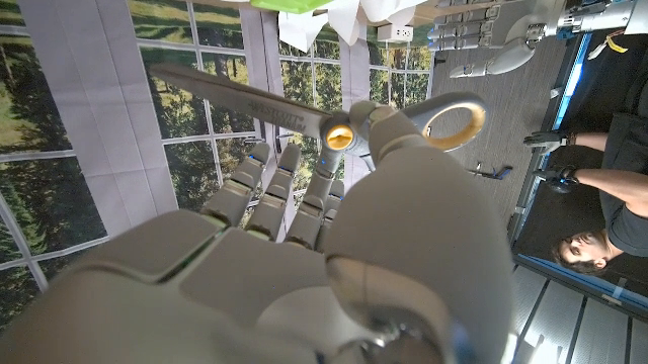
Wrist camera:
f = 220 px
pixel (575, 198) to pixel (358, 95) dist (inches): 69.7
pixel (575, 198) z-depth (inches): 61.3
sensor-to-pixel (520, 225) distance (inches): 72.0
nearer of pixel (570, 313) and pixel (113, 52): pixel (113, 52)
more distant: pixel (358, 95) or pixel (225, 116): pixel (358, 95)
